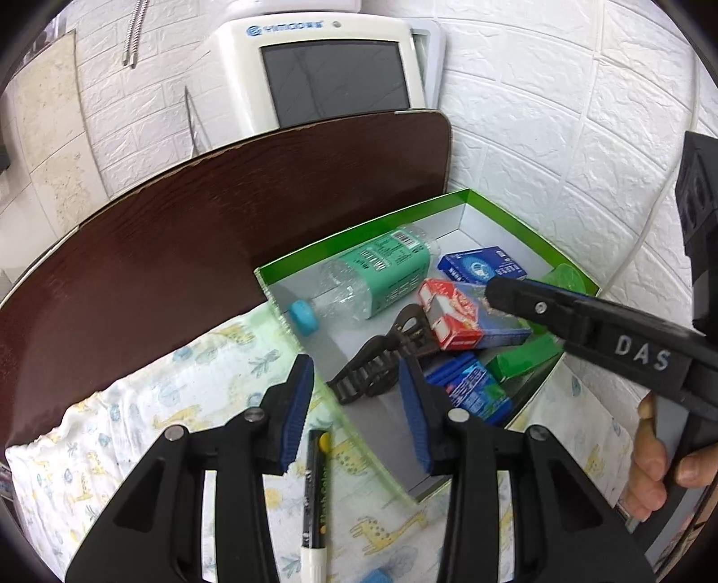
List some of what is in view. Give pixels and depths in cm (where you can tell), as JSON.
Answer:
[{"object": "marker pen", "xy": [314, 493], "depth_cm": 15.0}, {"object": "green-labelled bottle", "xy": [382, 274], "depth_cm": 22.7}, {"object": "screen", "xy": [332, 76], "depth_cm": 19.6}, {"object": "dark brown tabletop", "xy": [225, 224], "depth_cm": 18.3}, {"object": "black hair clip", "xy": [373, 368], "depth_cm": 20.1}, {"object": "printed cloth", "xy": [135, 449]}]

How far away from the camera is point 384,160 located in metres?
0.236

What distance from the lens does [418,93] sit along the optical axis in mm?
253

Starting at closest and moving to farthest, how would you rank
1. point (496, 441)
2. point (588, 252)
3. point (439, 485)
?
point (496, 441), point (439, 485), point (588, 252)

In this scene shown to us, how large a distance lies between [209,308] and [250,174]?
12.1 centimetres

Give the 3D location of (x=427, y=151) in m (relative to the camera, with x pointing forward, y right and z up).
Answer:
(0.260, 0.073, 0.152)

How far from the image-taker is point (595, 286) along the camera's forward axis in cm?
20.9

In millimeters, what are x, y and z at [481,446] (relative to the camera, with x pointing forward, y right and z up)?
(60, 32, -41)

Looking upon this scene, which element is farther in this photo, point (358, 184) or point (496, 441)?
point (358, 184)

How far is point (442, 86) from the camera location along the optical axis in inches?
10.02

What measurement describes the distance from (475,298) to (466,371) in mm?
64

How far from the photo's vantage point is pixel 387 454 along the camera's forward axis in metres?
0.183

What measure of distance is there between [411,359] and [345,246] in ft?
0.545

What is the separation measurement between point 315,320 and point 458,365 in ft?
0.379

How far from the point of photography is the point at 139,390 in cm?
19.4

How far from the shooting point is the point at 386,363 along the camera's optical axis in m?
0.196

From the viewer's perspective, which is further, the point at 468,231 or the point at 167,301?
the point at 468,231

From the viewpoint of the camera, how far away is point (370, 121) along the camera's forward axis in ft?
0.654
